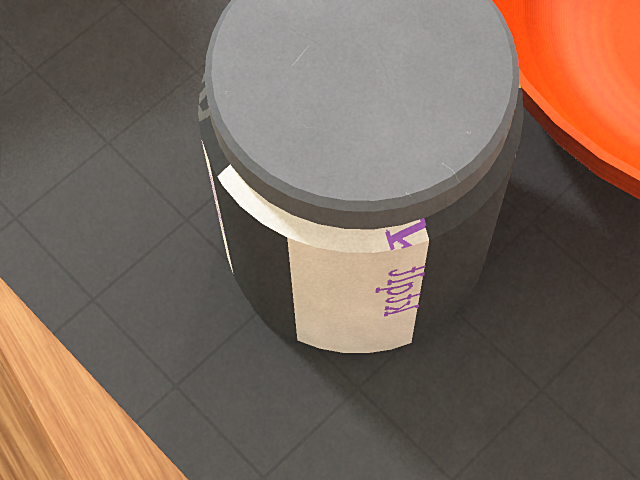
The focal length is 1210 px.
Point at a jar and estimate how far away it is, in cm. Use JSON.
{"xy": [359, 159], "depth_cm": 30.3}
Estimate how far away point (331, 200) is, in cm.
30.0
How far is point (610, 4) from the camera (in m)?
0.447
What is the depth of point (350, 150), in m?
0.304
